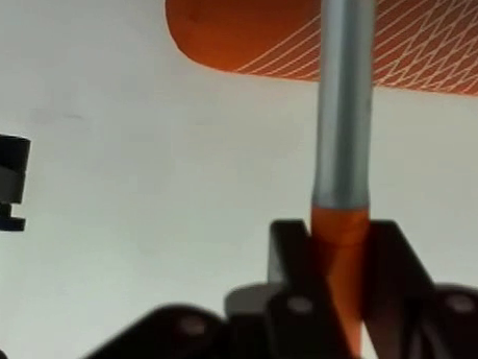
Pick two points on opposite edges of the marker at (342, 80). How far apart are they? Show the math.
Actual span ≈ 1.1 cm
Edges: (319, 79), (371, 82)
Apparent span = √((371 - 319)² + (82 - 79)²) = 52 px
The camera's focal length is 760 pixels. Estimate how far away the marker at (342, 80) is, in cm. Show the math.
Depth = focal length · actual span / apparent span = 760 · 1.1 / 52 = 16.1 cm
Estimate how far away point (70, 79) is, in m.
1.01
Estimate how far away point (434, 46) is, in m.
0.82
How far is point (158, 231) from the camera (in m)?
0.98
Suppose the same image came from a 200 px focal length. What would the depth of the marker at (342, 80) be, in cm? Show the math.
Depth = focal length · actual span / apparent span = 200 · 1.1 / 52 = 4.2 cm
